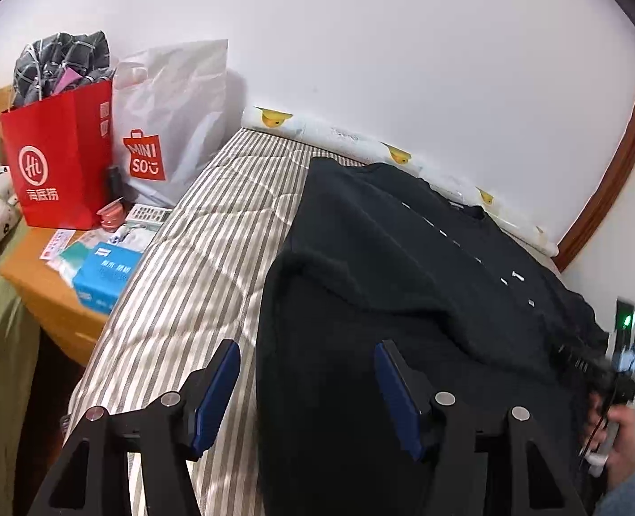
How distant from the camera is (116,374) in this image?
5.05 inches

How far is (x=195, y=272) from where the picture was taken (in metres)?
0.208

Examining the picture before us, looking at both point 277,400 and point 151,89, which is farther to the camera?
point 151,89

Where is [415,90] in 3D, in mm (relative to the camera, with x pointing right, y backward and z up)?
(192, -435, 330)

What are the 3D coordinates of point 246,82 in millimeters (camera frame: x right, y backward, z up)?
(-132, -433, 341)

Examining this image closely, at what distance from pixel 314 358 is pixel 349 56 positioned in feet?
1.640

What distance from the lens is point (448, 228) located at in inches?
16.12

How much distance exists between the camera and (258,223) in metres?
0.272

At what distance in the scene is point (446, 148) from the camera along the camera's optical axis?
509 mm

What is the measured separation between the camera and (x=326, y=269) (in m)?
0.227

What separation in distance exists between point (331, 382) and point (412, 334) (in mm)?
94

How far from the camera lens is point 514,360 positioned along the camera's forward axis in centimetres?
24.1

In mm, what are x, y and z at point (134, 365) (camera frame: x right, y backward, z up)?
(-119, -138, -69)

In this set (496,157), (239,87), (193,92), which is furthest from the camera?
(496,157)

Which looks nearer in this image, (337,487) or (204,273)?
(337,487)

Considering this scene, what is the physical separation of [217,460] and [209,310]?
0.108m

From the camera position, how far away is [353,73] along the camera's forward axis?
1.388ft

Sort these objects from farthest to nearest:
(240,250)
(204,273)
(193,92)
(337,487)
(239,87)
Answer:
1. (239,87)
2. (193,92)
3. (240,250)
4. (204,273)
5. (337,487)

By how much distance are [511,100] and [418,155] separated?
27.6 centimetres

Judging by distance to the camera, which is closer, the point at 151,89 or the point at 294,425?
the point at 294,425

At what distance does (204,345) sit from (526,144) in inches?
29.03

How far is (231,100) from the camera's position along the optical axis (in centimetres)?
45.3

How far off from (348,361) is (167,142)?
42.7 centimetres
